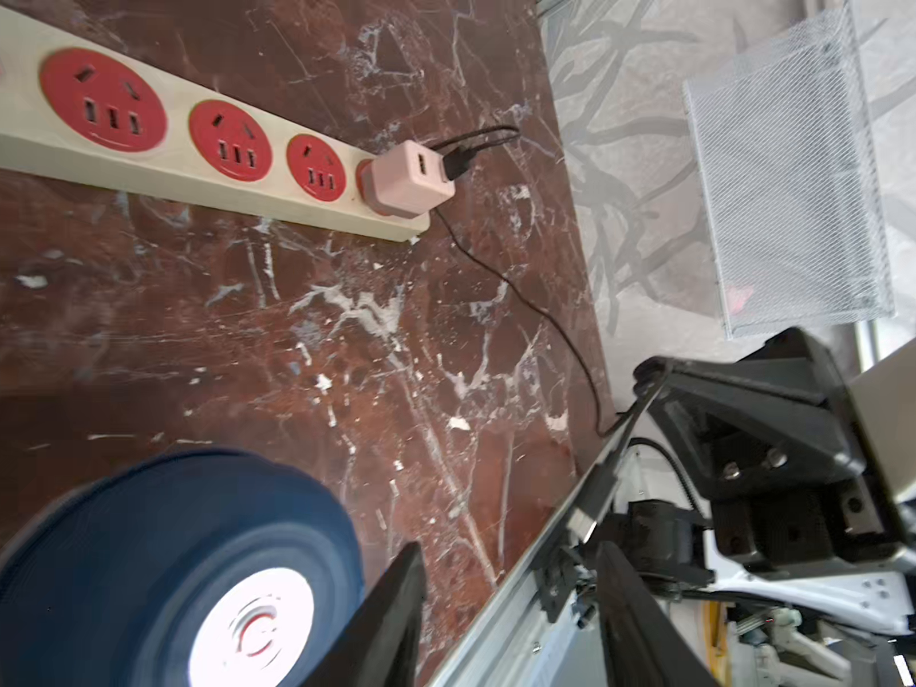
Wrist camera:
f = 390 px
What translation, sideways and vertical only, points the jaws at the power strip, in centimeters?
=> left by 16.8 and up by 9.5
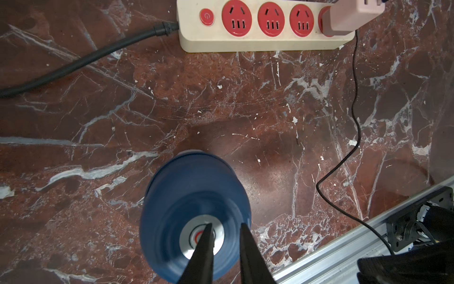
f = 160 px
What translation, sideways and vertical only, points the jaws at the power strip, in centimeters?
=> left by 0.6 and up by 11.5
